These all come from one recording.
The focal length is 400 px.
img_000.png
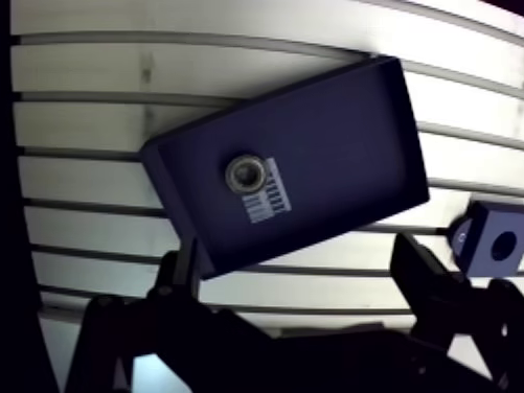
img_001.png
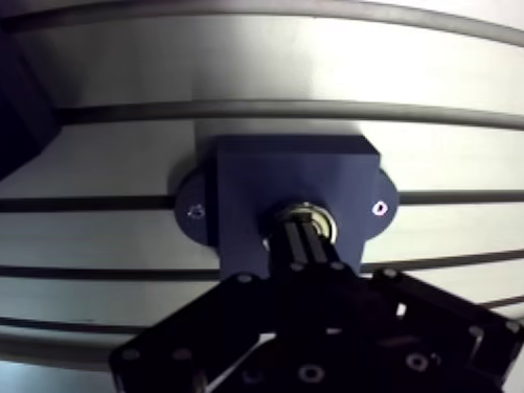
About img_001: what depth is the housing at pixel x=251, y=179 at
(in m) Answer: roughly 0.178 m
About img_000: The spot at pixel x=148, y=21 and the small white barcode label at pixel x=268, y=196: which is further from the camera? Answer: the small white barcode label at pixel x=268, y=196
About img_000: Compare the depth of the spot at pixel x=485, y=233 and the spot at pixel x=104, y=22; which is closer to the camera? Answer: the spot at pixel x=104, y=22
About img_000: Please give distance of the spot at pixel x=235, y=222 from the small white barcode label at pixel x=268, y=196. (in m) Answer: roughly 0.036 m
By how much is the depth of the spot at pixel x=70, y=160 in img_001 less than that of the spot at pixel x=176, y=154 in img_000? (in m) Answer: 0.126 m
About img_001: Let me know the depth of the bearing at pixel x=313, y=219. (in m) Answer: roughly 0.181 m
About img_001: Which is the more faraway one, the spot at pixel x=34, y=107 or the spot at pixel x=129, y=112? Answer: the spot at pixel x=129, y=112
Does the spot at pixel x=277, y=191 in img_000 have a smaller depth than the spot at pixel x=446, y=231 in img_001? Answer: no
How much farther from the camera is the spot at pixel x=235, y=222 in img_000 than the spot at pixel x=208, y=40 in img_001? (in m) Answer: 0.173 m
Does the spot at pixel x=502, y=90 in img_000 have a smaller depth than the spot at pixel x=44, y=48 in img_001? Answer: no
